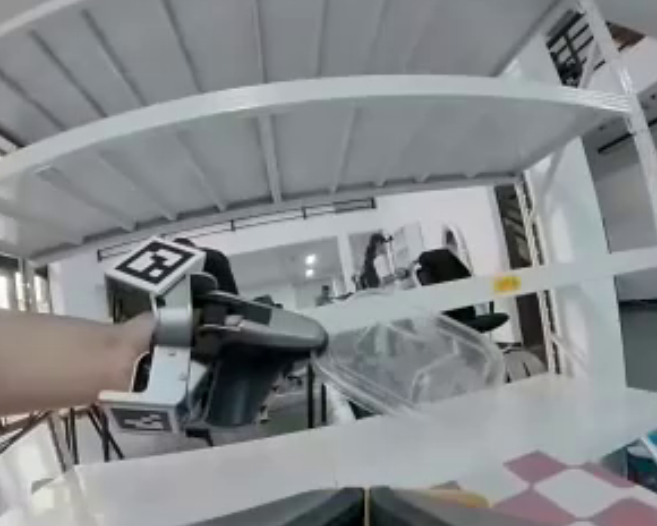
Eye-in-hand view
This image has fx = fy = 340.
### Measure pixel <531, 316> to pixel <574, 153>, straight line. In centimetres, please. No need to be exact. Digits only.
246

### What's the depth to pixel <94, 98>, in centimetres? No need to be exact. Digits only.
103

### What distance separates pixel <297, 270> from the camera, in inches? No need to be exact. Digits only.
247

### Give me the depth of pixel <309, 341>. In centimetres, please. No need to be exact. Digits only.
29

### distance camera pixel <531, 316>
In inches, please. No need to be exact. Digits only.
123

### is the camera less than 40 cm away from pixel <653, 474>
No

